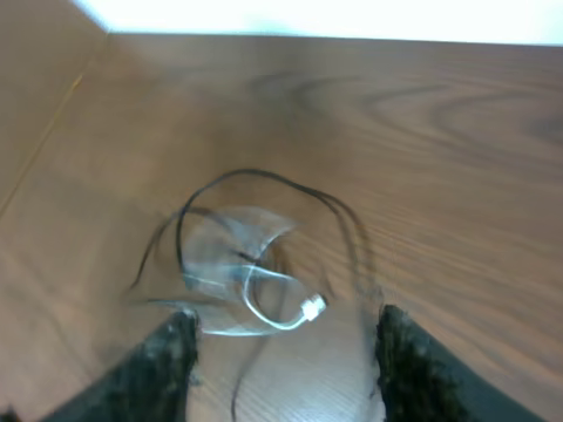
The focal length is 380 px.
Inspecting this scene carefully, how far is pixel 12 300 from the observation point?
70.4cm

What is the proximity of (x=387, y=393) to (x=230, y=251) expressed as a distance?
44.4 cm

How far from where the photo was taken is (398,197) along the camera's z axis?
0.44 m

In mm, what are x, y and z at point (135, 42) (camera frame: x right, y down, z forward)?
(-323, -372, 831)

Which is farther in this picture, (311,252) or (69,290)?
(69,290)

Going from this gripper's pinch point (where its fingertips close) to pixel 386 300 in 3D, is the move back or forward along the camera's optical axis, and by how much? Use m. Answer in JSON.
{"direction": "forward", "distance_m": 0.314}

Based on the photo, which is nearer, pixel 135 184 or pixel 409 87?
pixel 409 87

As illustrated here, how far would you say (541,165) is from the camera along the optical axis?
0.39 m

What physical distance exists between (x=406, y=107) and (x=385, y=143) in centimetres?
5.5

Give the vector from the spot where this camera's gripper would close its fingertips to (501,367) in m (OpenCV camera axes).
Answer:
(0.200, 0.107, 0.250)

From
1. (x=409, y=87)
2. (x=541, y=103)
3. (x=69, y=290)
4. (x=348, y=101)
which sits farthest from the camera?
(x=69, y=290)

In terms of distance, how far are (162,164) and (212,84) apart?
164mm

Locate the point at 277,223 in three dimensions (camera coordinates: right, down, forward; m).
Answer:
(-0.006, 0.016, 0.504)

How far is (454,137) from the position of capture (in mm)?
439

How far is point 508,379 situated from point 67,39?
100.5cm

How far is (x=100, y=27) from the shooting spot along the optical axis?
2.912 ft

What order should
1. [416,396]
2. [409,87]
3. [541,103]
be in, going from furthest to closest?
[409,87]
[541,103]
[416,396]

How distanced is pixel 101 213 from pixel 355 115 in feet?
1.55

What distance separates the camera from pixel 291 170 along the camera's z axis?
0.52 meters

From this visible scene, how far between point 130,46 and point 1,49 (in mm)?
249

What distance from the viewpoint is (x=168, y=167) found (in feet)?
2.09

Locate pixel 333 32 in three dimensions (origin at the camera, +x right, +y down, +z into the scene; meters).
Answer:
(0.078, -0.268, 0.568)

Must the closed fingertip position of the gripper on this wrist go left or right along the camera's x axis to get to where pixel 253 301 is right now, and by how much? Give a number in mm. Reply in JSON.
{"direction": "left", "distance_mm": 33}

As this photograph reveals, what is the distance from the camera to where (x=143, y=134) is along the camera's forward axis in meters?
0.70

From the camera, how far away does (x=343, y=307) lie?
0.43 meters

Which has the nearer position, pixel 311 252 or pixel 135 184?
pixel 311 252

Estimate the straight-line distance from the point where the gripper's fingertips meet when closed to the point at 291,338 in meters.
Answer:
0.36
